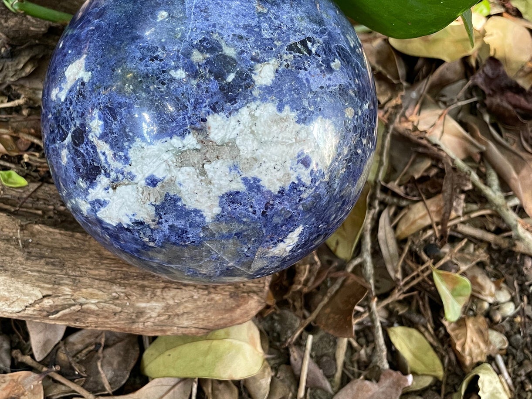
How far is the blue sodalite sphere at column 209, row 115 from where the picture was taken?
Roughly 29.6 centimetres
